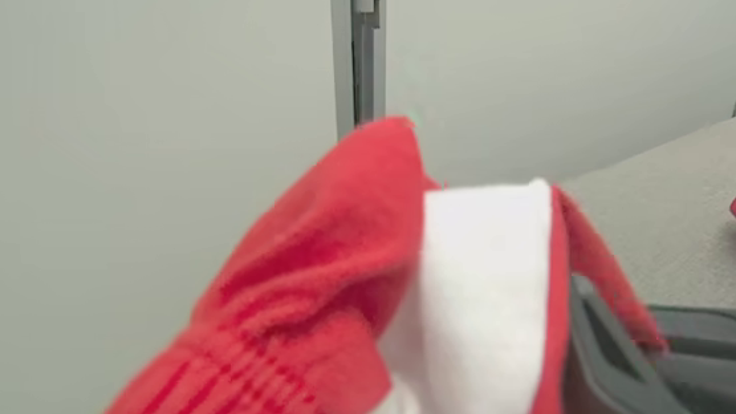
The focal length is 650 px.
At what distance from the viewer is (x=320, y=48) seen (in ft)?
2.44

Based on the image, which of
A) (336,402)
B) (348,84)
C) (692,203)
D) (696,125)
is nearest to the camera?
(336,402)

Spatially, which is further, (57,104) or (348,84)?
(348,84)

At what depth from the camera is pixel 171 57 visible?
25.59 inches

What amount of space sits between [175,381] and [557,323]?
46 mm

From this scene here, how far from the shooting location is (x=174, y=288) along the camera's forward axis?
736 mm

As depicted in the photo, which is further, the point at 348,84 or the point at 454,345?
the point at 348,84

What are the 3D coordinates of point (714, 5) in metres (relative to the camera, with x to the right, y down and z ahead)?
(0.680, -0.397, 1.216)

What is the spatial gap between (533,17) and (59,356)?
73.9cm

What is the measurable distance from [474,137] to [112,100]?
50.5 cm

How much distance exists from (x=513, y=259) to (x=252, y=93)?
659mm

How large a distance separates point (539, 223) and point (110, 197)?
0.63m

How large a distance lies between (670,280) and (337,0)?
18.48 inches

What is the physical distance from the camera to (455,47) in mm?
863

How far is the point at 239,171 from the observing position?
2.418ft

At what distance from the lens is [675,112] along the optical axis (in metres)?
1.28

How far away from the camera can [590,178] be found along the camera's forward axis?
69.5 cm

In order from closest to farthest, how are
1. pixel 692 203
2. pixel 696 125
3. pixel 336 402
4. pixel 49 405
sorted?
pixel 336 402 < pixel 692 203 < pixel 49 405 < pixel 696 125

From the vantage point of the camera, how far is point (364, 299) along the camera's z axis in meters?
0.08

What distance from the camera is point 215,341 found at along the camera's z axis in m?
0.07

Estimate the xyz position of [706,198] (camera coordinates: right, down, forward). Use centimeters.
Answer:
(32.4, -0.9, 58.6)

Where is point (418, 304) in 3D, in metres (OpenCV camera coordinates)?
(0.007, 0.013, 0.082)
